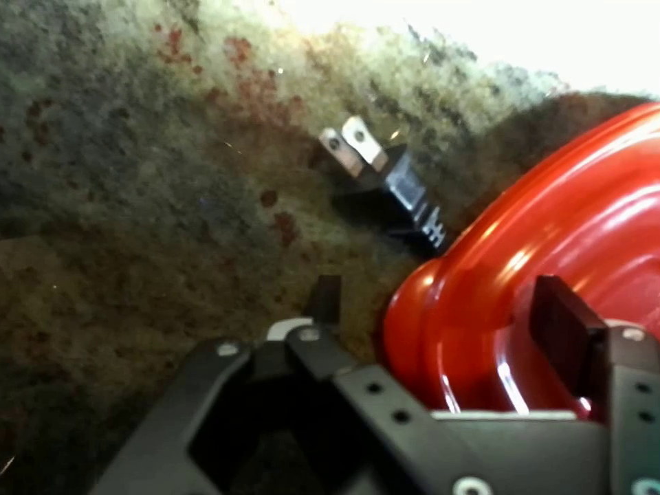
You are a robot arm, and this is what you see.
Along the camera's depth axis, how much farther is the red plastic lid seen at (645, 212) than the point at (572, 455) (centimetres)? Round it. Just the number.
9
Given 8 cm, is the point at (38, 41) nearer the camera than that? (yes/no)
no
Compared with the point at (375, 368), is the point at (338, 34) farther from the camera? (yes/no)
yes
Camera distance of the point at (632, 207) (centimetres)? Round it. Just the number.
17
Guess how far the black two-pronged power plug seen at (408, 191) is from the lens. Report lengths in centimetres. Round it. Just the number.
15
